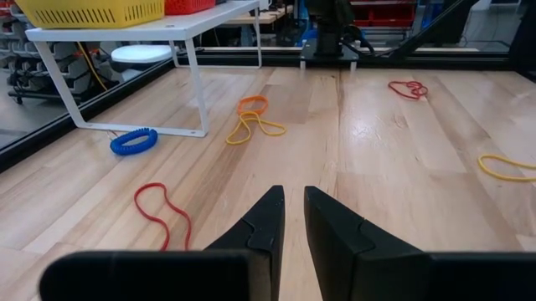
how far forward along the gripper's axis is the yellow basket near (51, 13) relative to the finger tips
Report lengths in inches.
10 in.

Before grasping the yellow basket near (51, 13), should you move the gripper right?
No.

